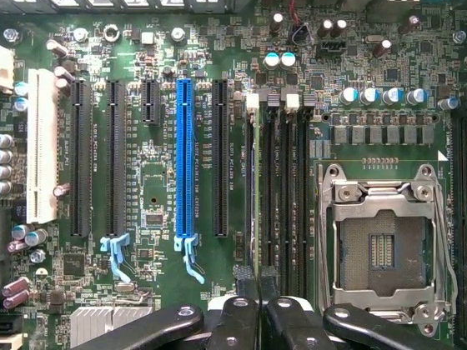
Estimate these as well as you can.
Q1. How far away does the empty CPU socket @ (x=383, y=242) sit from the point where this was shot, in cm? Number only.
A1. 19.5

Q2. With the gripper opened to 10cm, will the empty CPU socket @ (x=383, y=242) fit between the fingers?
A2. yes

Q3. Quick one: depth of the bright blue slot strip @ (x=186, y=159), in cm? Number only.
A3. 19.0

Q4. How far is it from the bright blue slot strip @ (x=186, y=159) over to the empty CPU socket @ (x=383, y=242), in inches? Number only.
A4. 5.0

